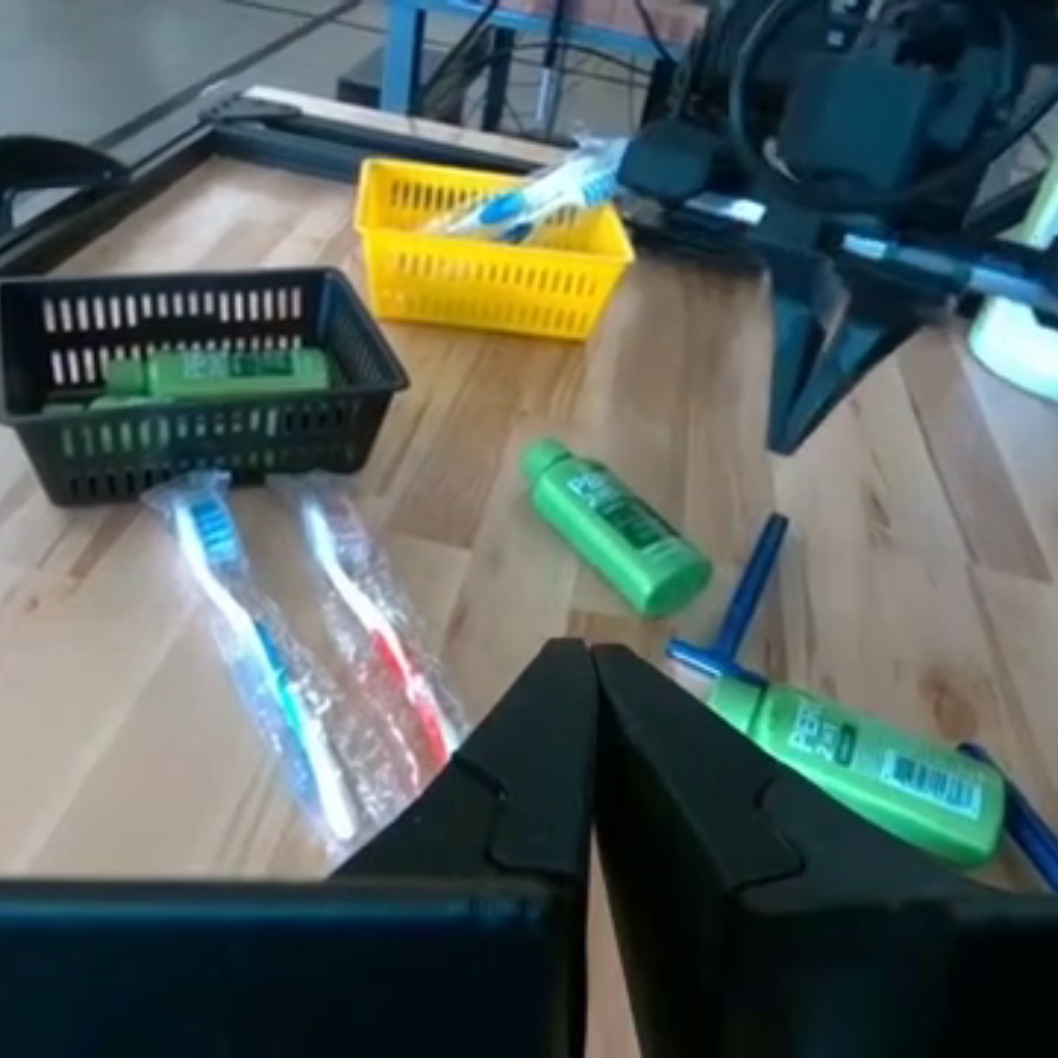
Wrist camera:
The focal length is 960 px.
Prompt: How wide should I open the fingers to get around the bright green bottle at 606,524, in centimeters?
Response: It measures about 3.4 cm.

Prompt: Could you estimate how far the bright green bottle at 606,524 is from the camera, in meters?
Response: 0.392 m or so.

